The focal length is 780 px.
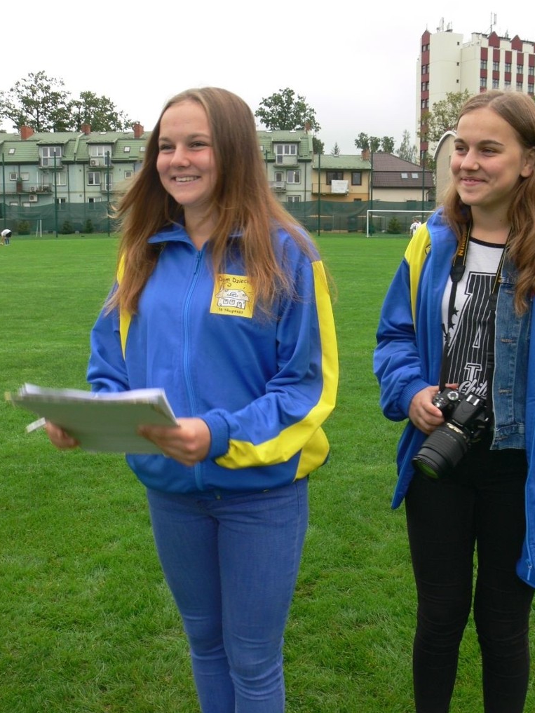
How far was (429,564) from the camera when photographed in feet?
7.99

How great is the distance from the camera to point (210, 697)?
241 cm

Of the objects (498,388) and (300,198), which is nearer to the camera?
(498,388)

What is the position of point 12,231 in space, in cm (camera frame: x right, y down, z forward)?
(-1749, -860, 5343)

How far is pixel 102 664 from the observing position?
10.5 feet

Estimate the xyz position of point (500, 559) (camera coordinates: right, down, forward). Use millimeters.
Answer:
(709, 619, 2362)

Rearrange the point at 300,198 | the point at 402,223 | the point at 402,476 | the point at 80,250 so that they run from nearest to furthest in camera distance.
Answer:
1. the point at 402,476
2. the point at 80,250
3. the point at 402,223
4. the point at 300,198

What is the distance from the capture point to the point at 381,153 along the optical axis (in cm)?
7478

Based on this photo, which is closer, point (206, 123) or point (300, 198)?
point (206, 123)

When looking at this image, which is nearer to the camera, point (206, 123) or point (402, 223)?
point (206, 123)

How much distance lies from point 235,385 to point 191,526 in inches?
17.2

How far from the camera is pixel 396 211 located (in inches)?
2029

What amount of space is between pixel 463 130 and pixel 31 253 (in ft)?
98.6

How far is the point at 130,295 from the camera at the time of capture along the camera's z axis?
2.26 metres

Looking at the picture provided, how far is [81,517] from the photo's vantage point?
4.65 m

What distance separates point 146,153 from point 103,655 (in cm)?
210

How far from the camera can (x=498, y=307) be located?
7.54ft

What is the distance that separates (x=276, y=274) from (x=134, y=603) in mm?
2186

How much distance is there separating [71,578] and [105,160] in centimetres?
6967

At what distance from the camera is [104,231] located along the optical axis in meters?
51.6

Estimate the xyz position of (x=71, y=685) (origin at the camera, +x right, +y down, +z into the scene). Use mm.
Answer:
(-776, 1300, 3072)

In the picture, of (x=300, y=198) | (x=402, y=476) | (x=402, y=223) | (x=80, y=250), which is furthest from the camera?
(x=300, y=198)

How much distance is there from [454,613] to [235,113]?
5.44 feet
